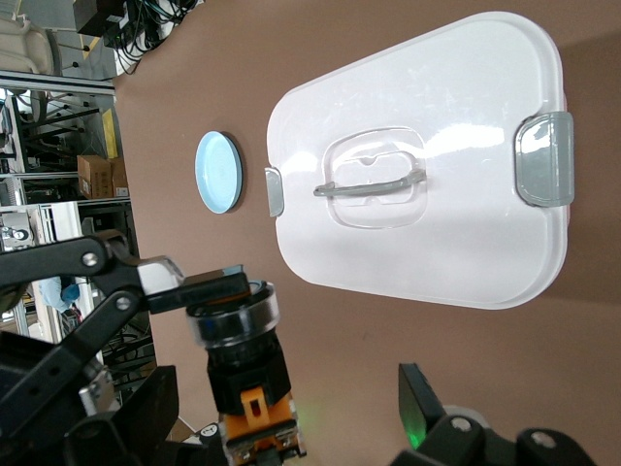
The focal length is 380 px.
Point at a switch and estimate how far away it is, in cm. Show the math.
Position in the image: (243, 364)
Endpoints: (212, 388), (286, 367)
Span in pixels = √((286 - 212)² + (388 - 367)²) = 77 px
Actual span ≈ 3.9 cm
Depth = focal length · actual span / span in pixels = 380 · 3.9 / 77 = 19.2 cm
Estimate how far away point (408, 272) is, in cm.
36.3
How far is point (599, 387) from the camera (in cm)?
39.3
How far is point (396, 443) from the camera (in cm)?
61.0
